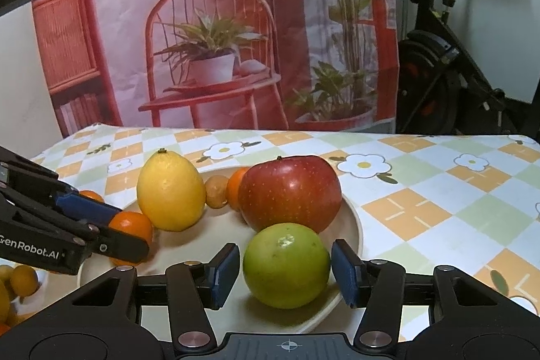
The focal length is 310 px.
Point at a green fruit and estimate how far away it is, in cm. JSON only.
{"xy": [287, 259], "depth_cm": 12.7}
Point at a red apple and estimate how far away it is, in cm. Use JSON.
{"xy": [289, 188], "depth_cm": 17.9}
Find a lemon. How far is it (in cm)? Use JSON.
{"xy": [170, 185], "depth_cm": 21.5}
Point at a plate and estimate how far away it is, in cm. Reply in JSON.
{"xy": [243, 313], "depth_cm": 16.4}
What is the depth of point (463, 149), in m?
0.324
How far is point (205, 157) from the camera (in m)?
0.382
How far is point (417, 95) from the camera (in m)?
1.164
